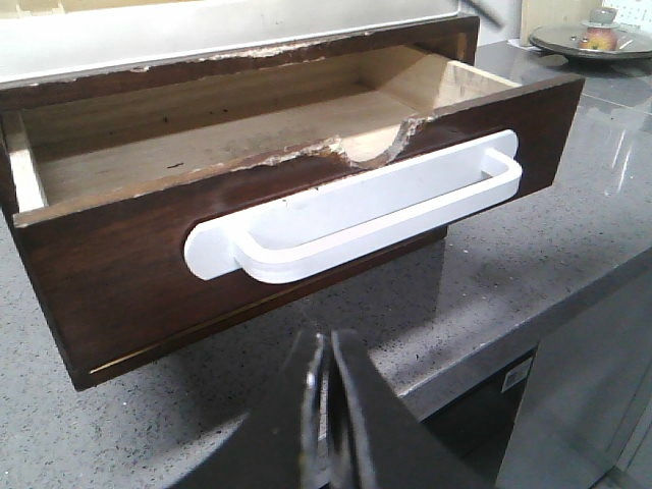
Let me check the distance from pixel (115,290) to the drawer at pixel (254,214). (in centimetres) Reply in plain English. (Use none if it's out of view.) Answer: Straight line: 6.7 centimetres.
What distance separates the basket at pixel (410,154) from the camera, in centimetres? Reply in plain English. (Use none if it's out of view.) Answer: none
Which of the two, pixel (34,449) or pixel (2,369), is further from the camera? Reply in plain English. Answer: Pixel (2,369), by depth.
